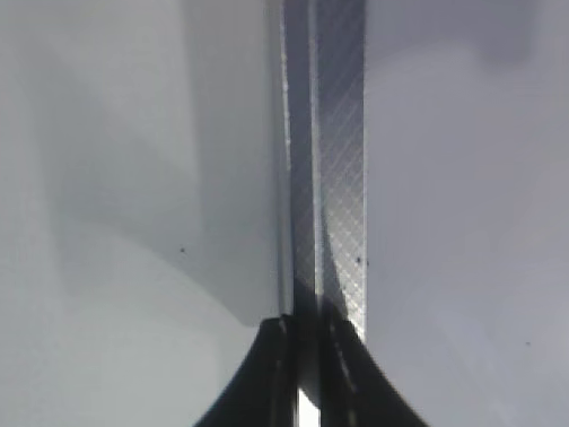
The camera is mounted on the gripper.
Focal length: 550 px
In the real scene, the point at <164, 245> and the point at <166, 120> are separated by 2.7 centimetres, point to point.
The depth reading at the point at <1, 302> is 12.2 centimetres.
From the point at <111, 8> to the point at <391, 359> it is 9.8 centimetres.
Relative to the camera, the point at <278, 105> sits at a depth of 11.5 centimetres.
